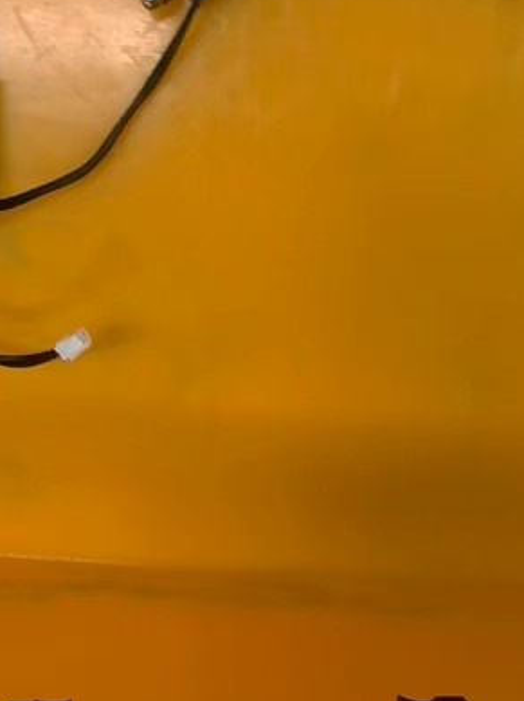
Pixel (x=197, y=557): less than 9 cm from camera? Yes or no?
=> no
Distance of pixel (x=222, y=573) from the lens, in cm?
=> 22
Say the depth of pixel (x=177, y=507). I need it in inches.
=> 9
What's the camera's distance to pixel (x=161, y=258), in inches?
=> 8
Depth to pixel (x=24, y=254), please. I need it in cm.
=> 19
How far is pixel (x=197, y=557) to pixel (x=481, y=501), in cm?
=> 9
